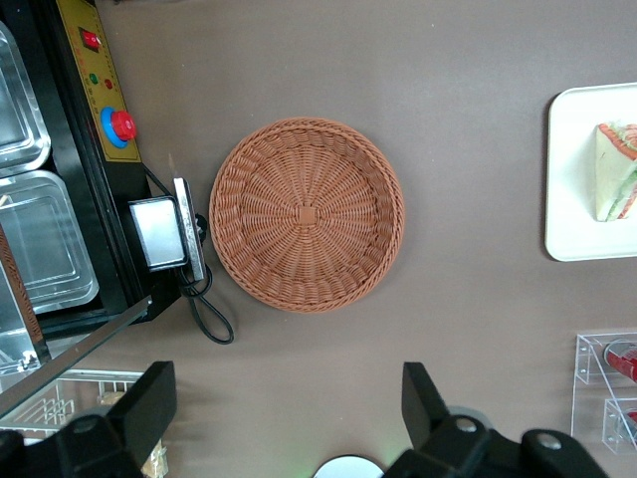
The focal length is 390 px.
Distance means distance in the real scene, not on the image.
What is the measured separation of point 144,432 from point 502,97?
634mm

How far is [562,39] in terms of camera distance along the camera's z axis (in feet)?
1.850

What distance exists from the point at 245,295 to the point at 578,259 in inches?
21.72

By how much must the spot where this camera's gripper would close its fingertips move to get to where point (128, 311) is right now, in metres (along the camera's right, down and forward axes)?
(-0.234, 0.033, 0.328)

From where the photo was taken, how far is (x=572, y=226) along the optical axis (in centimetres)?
61.2

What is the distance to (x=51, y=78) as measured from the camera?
1.544ft

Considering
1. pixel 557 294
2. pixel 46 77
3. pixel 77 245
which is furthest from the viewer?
pixel 557 294

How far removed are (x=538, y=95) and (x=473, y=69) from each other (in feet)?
0.353

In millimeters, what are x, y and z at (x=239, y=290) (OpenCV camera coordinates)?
(-139, 78, 658)

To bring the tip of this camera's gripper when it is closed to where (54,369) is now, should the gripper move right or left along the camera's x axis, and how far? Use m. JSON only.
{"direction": "left", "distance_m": 0.239}

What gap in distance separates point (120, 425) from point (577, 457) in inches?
4.72

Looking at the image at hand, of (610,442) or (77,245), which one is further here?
(610,442)

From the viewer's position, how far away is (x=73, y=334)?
0.556 metres

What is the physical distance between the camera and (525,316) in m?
0.647

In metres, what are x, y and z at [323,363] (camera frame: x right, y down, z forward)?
(0.005, 0.211, 0.679)

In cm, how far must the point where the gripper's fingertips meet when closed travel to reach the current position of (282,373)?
55.6

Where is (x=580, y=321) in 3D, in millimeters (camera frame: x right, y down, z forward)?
(436, 129, 644)

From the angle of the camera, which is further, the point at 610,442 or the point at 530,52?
the point at 610,442

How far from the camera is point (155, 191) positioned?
630mm

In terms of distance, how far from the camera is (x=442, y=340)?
0.662 metres

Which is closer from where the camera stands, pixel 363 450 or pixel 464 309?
pixel 464 309

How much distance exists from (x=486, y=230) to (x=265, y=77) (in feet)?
1.393

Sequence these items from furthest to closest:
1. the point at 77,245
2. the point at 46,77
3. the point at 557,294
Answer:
the point at 557,294 → the point at 77,245 → the point at 46,77

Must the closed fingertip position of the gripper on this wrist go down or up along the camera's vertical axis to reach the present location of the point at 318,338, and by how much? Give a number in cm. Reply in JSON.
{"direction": "down", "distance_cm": 11.0}

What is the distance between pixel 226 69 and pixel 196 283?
0.336 metres

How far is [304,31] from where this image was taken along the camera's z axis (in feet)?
1.889

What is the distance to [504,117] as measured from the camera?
58.8cm
